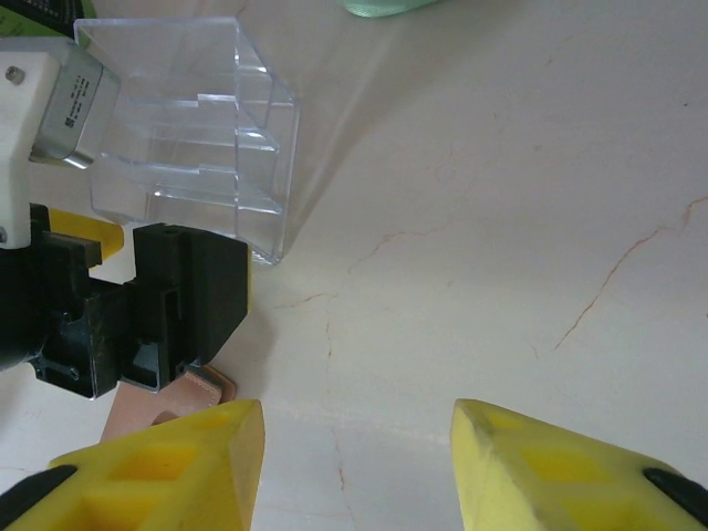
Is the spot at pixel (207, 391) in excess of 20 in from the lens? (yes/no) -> No
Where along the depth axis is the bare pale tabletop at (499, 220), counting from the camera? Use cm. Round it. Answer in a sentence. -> Relative to the camera, the bare pale tabletop at (499, 220) sits at a depth of 22 cm.
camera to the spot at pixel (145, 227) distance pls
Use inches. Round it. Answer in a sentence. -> Along the camera's viewing axis, the spot at pixel (145, 227) is 7 in out.
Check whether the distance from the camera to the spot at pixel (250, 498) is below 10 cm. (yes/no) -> Yes
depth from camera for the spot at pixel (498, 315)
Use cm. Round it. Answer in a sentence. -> Measured from the camera, the spot at pixel (498, 315) is 22 cm away.
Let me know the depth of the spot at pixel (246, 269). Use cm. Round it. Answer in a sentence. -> The estimated depth of the spot at pixel (246, 269) from the camera is 21 cm.
